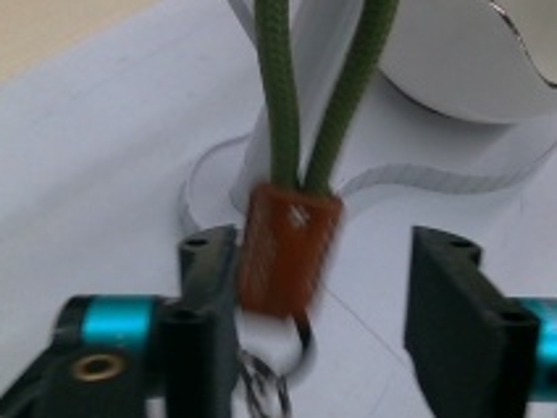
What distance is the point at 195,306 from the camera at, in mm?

75

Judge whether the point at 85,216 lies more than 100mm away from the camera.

Yes.

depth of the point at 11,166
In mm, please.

227

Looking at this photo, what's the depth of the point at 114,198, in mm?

231

